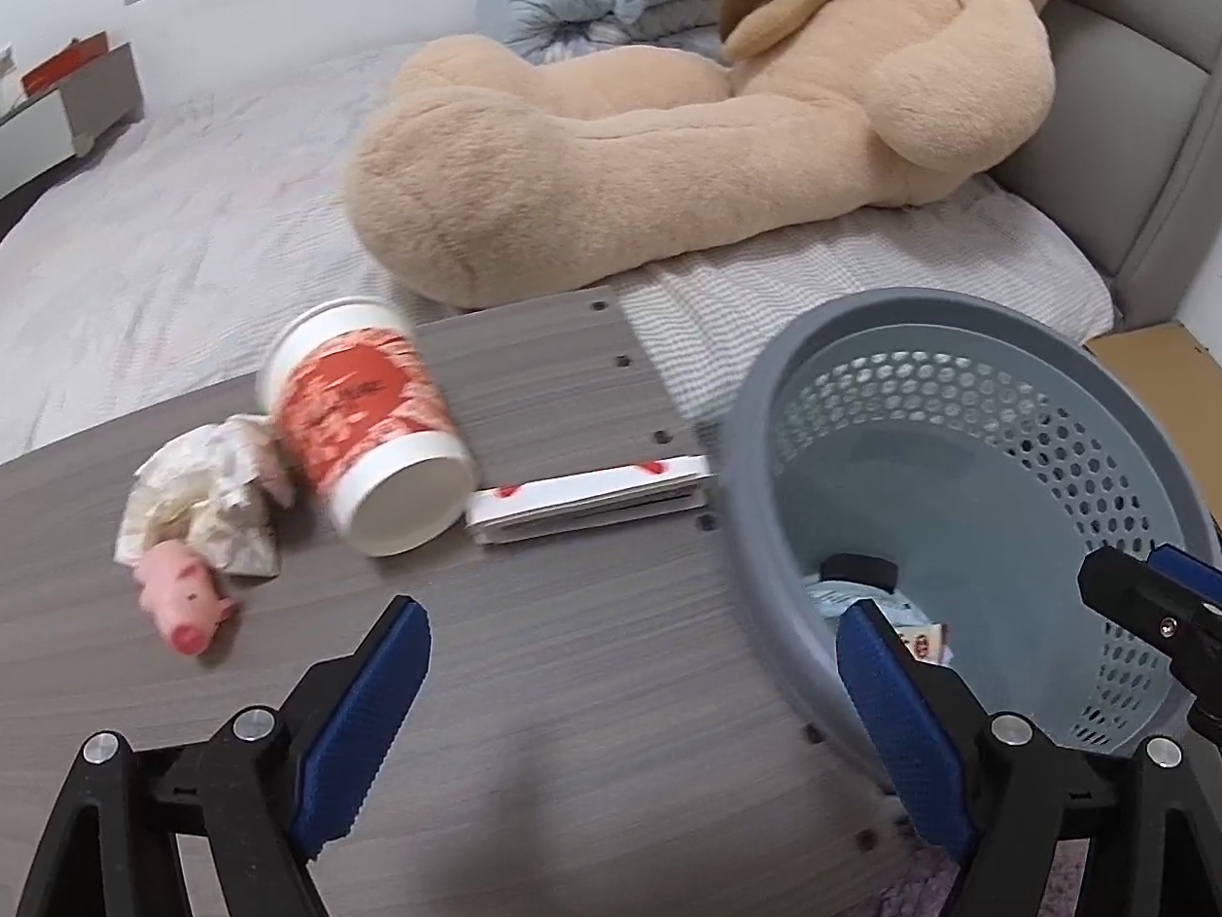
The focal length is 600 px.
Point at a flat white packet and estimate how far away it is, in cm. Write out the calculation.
Pixel: (594, 491)
Opposite edges: (466, 522), (710, 479)
Size in the image = sqrt((710 - 466)^2 + (522 - 479)^2) = 248 px
Actual size: about 9.0 cm
Distance from the camera = focal length * actual size / size in the image = 600 * 9.0 / 248 = 21.8 cm
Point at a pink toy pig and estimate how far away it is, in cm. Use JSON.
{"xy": [181, 583], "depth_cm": 16.6}
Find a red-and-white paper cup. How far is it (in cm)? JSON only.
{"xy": [367, 428], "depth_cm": 18.3}
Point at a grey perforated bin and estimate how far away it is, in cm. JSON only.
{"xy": [973, 417], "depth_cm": 33.2}
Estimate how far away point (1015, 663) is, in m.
0.339
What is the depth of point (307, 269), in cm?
51.4
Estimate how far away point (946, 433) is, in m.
0.347
